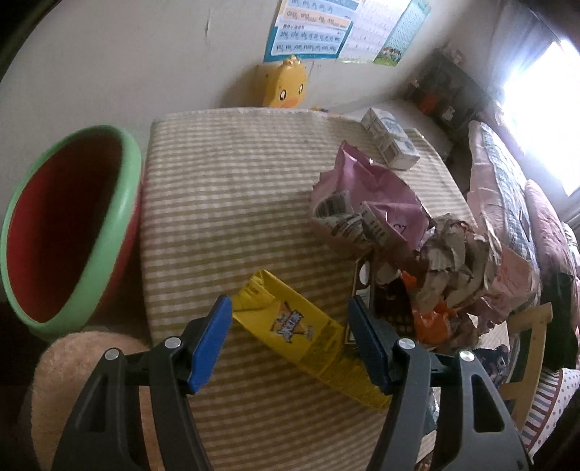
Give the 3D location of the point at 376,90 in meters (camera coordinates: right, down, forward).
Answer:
(0.577, -1.037, 1.162)

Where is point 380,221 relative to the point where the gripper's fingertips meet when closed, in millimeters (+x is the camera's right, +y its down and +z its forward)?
(61, -50, 12)

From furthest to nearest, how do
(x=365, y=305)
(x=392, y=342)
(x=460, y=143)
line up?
(x=460, y=143) > (x=365, y=305) > (x=392, y=342)

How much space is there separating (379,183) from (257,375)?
0.601ft

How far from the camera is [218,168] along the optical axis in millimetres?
221

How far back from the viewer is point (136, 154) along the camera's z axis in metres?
0.155

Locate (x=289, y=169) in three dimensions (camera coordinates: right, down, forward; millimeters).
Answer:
(-2, -85, 247)

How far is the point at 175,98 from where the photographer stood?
391mm

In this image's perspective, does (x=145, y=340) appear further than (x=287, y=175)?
No

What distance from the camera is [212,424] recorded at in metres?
0.127

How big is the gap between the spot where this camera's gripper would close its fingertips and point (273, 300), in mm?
10

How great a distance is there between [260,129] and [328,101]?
0.887m

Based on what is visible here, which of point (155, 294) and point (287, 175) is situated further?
point (287, 175)

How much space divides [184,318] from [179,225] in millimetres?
83

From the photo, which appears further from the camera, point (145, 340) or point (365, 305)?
point (145, 340)

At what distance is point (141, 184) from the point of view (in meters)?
0.184

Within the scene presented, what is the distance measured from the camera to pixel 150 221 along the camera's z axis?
0.585 feet

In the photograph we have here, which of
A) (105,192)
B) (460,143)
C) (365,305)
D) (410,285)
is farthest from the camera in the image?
(460,143)

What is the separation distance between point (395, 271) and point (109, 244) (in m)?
0.206

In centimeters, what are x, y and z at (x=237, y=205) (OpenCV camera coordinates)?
(-5.1, -3.8, 21.1)

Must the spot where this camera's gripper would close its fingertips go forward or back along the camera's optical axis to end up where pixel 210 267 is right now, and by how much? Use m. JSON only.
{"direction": "forward", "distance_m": 0.049}

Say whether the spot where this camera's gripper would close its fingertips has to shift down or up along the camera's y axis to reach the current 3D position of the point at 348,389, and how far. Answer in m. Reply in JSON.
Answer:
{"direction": "down", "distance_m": 0.056}

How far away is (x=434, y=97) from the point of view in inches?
59.73

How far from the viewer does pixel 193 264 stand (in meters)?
0.177

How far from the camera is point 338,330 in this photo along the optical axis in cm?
12.6

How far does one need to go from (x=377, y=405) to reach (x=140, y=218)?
24.9cm

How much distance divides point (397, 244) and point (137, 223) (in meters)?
0.214
